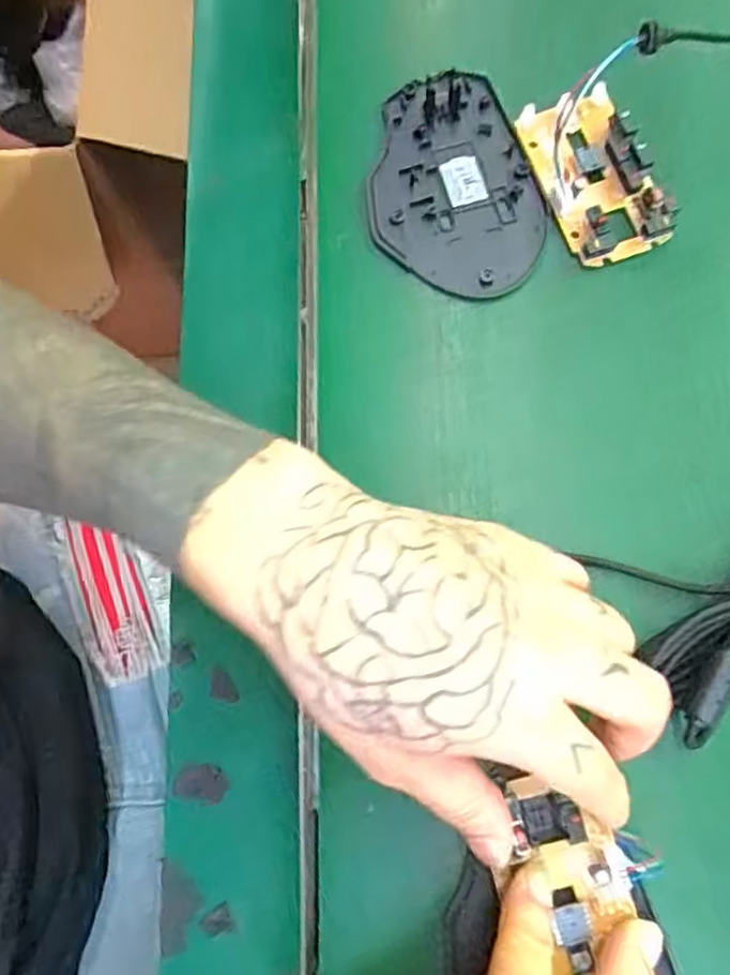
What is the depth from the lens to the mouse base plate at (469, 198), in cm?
32.0
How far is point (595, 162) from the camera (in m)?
0.30
